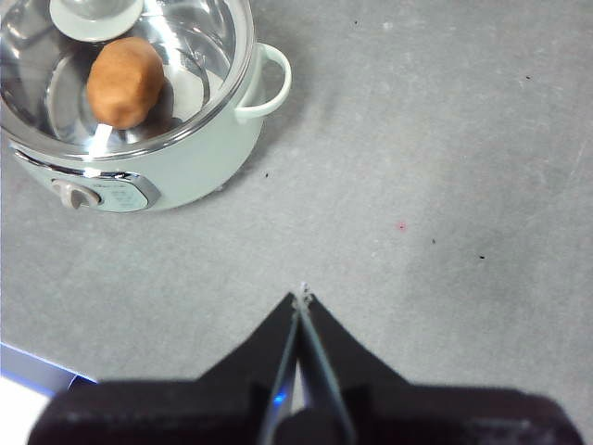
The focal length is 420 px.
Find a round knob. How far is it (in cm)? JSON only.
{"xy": [75, 195], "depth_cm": 35.8}
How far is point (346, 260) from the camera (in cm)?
44.5
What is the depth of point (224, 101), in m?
0.348
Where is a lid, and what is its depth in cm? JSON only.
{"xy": [202, 39], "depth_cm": 43.8}
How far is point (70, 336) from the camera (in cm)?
40.9
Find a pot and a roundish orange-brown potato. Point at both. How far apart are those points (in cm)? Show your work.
Pot: pixel (195, 139), depth: about 34.3 cm
Roundish orange-brown potato: pixel (126, 78), depth: about 37.2 cm
Difference in the image plane: about 9.0 cm
Depth difference = 37.2 - 34.3 = 2.9 cm
Straight-line distance = sqrt(difference in the image plane^2 + depth difference^2) = sqrt(9.0^2 + 2.9^2) = 9.5 cm
